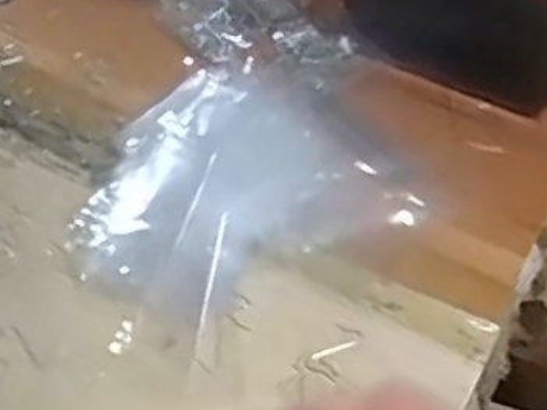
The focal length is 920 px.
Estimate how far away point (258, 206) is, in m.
0.520
